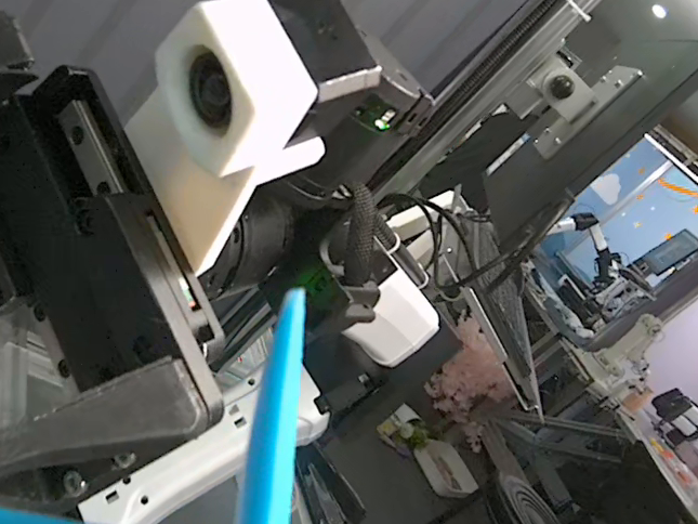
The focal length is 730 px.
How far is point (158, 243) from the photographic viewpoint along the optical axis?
218mm

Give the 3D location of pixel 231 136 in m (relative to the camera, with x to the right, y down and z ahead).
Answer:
(-0.031, -0.030, 0.180)

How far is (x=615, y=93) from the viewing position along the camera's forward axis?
73.4 cm

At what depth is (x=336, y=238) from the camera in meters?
0.335

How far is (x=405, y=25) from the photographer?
2.338ft

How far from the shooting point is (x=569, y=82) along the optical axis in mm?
768

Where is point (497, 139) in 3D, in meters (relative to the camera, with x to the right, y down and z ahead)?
(0.151, -0.126, 0.813)

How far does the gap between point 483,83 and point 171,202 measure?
1.913ft

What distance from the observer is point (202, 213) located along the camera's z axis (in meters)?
0.220

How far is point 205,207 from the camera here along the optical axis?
0.219 meters

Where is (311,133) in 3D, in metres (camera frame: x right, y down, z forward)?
(-0.011, -0.032, 0.194)

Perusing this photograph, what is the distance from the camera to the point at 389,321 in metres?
0.505

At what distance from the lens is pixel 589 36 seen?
2.628 feet

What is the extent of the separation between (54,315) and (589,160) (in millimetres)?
538
